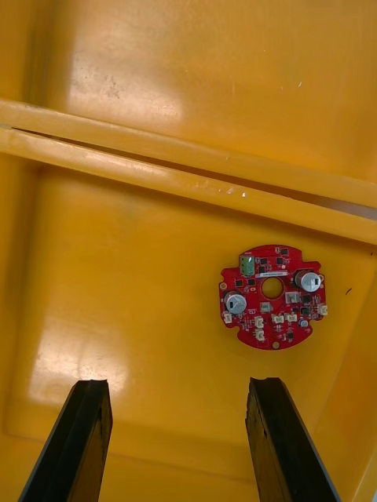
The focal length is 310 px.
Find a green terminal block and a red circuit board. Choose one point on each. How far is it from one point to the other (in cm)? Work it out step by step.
Green terminal block: at (247, 265), depth ~ 25.1 cm
Red circuit board: at (287, 319), depth ~ 26.1 cm
Difference in the image plane ~ 5.9 cm
Depth difference = 26.1 - 25.1 = 1.0 cm
Total distance = sqrt(difference in the image plane**2 + depth difference**2) = sqrt(5.9**2 + 1.0**2) = 6.0 cm
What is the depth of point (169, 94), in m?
0.241
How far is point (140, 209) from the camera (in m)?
0.259
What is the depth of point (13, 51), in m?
0.217
